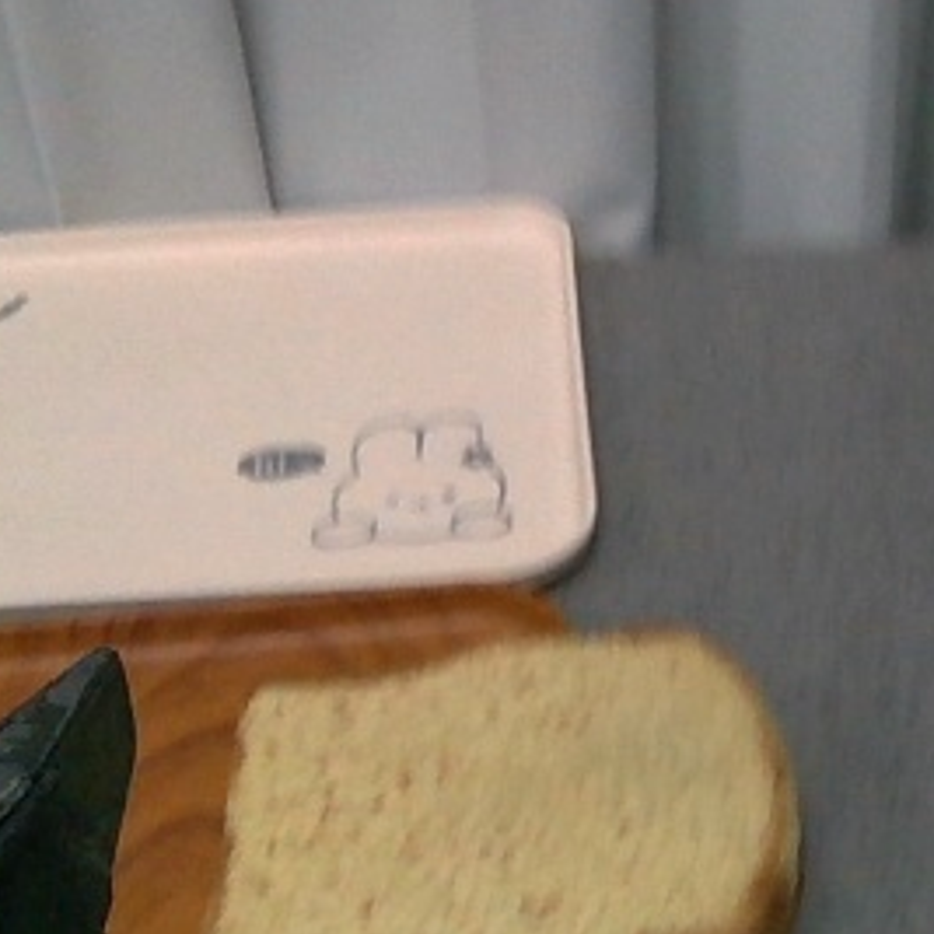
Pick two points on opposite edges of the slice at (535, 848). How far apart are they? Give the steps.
Real span ≈ 13.7 cm
Opposite edges: (220, 908), (790, 801)
Span in pixels = √((790 − 220)² + (908 − 801)²) = 580 px
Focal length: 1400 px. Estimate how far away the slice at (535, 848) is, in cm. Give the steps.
Depth = focal length × real span ÷ span in pixels = 1400 × 13.7 ÷ 580 = 33.1 cm
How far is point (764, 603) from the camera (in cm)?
44.3
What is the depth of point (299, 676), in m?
0.418
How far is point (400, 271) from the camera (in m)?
0.624
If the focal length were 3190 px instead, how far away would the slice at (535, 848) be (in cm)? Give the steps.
Depth = focal length × real span ÷ span in pixels = 3190 × 13.7 ÷ 580 = 75.3 cm
